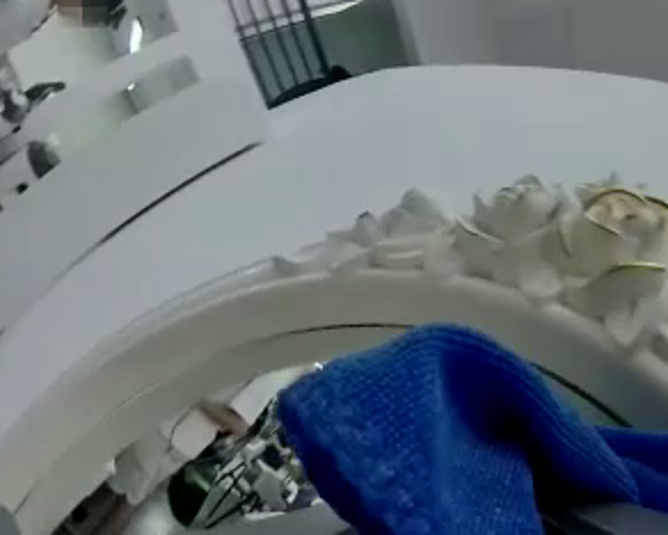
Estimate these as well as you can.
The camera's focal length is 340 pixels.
**Question:** I'm trying to tell which is farther from the camera, the point at (243, 142) or the point at (566, 357).
[a] the point at (566, 357)
[b] the point at (243, 142)
**Answer:** [b] the point at (243, 142)

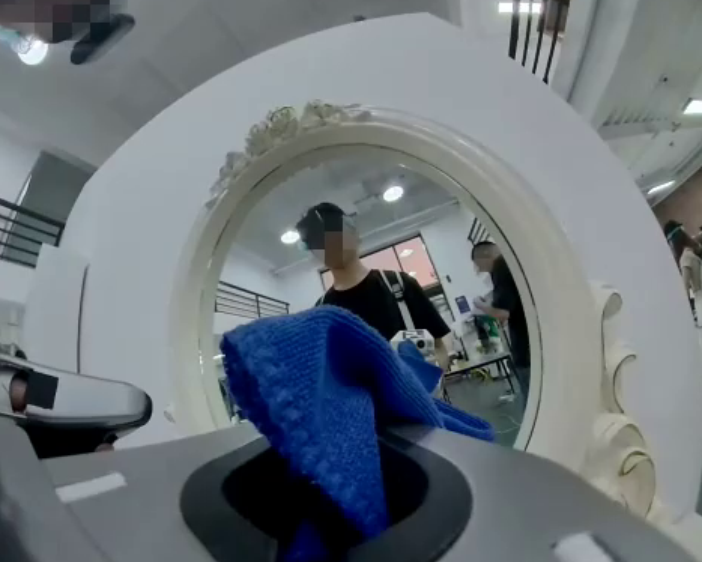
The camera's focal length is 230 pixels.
**Question:** I'm trying to tell which is farther from the camera, the point at (429, 178) or the point at (244, 215).
[a] the point at (244, 215)
[b] the point at (429, 178)
**Answer:** [a] the point at (244, 215)

